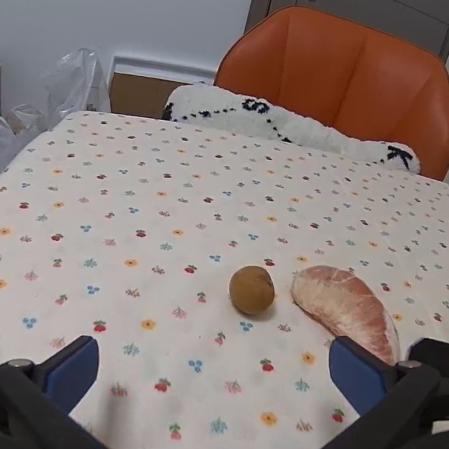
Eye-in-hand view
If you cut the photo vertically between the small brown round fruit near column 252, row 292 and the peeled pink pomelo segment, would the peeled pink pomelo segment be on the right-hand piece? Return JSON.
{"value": "yes"}
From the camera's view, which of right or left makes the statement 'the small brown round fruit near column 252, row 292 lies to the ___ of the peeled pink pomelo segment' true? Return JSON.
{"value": "left"}
